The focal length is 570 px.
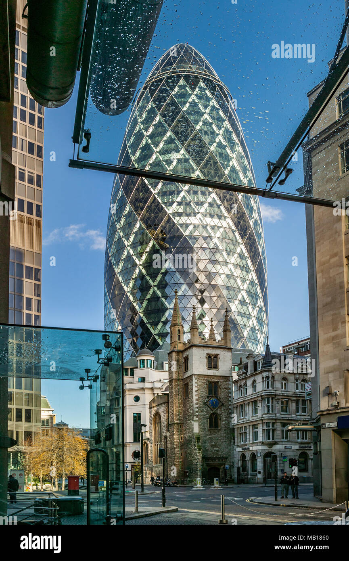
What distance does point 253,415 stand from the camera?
56656 mm

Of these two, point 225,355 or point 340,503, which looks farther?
point 225,355

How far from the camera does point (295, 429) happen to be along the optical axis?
32.9 metres

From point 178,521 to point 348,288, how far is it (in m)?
11.8

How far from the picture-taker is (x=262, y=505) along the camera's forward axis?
886 inches

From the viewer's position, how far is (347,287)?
75.0 feet

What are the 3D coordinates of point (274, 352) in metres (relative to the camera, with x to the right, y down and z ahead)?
(10.45, 7.59, 60.25)

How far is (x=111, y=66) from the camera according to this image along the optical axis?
157 inches

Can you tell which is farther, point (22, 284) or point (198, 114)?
point (22, 284)

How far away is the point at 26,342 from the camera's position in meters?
8.44

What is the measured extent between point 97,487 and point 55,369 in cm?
199

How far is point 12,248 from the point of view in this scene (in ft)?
166

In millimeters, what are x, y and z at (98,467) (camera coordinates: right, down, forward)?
(-1193, 2919, 8992)

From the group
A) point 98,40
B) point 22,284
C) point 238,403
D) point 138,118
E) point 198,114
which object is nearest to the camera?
point 98,40

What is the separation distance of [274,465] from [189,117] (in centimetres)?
4968

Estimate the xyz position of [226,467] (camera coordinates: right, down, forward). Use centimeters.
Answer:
(550, 1961, 6028)

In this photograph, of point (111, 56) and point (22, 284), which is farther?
point (22, 284)

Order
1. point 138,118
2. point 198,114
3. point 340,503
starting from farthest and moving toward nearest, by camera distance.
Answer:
point 340,503 > point 198,114 > point 138,118

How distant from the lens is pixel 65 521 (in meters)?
8.75

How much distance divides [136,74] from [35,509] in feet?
21.9

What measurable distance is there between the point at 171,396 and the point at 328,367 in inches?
1771

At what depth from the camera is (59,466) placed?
10.2 m

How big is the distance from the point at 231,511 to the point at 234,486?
102ft
